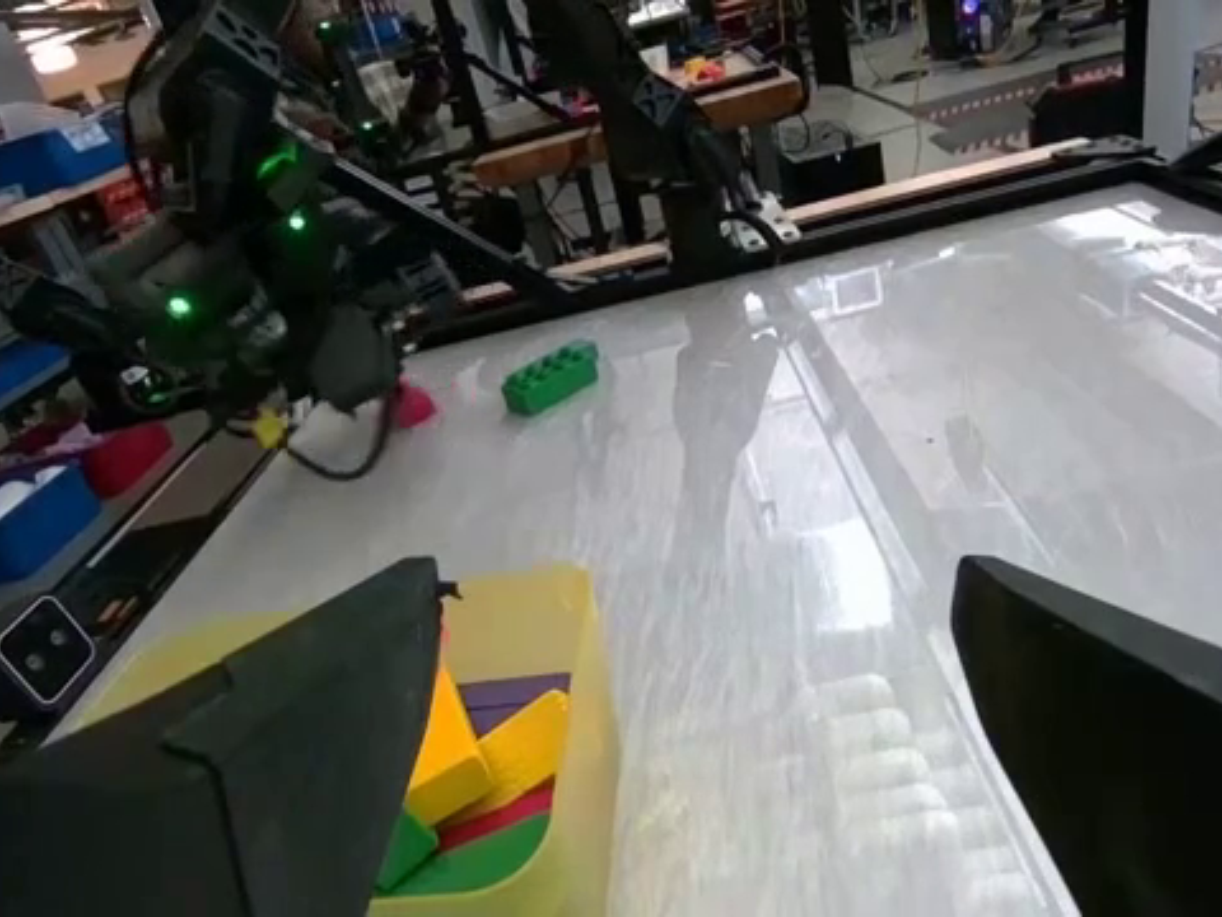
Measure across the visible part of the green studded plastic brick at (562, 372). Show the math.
Real span: about 7.5 cm
Edge pixels: (505, 402), (596, 356)
Apparent span = sqrt((596 - 505)^2 + (402 - 356)^2) = 102 px
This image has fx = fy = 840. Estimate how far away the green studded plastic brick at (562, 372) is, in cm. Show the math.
Distance from the camera = focal length * real span / apparent span = 840 * 7.5 / 102 = 61.8 cm
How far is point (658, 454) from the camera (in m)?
0.505
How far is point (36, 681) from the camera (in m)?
0.405
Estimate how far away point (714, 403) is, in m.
0.544
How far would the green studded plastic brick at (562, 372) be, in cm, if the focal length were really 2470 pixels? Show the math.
Distance from the camera = focal length * real span / apparent span = 2470 * 7.5 / 102 = 181.6 cm
